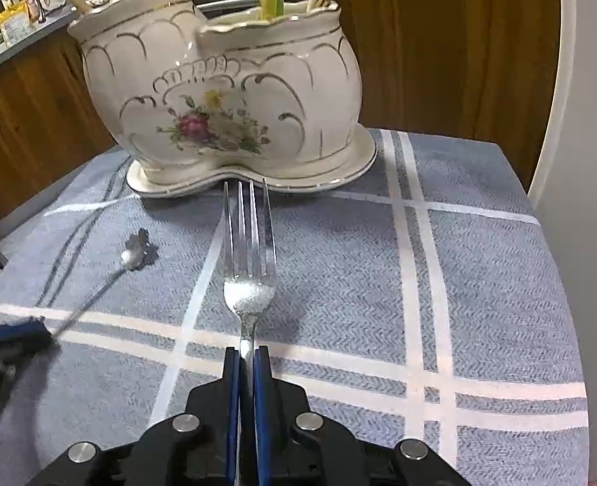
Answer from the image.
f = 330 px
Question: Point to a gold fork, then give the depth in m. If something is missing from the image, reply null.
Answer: null

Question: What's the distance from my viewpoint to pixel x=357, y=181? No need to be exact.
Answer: I'd estimate 0.23 meters.

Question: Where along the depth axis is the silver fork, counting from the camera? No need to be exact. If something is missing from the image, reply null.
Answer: The camera is 0.16 meters from the silver fork.

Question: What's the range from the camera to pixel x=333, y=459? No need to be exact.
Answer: 0.06 meters from the camera.

